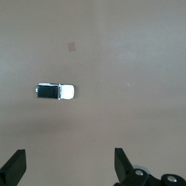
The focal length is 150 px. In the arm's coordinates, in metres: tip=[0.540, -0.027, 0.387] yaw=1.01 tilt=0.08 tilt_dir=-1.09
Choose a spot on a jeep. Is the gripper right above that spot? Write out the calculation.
Jeep: pixel (56, 91)
Going straight down, the gripper lands at: (82, 94)
Offset right in the image ≈ -0.087 m
Offset up in the image ≈ 0.018 m
Image right, in the arm's axes = (cos(yaw), sin(yaw)) = (cos(1.01), sin(1.01)) = (0.532, 0.847)
Image up, in the arm's axes = (-sin(yaw), cos(yaw)) = (-0.847, 0.532)
Move = offset right * image right + offset up * image up = -0.087 * (0.532, 0.847) + 0.018 * (-0.847, 0.532) = (-0.062, -0.064) m
Goal = tip + move = (0.540, -0.027) + (-0.062, -0.064) = (0.478, -0.091) m
Length of the move = sqrt((-0.062)^2 + (-0.064)^2) = 0.089 m
Lined up (within 0.02 m)? 0.089 >= 0.02, so no
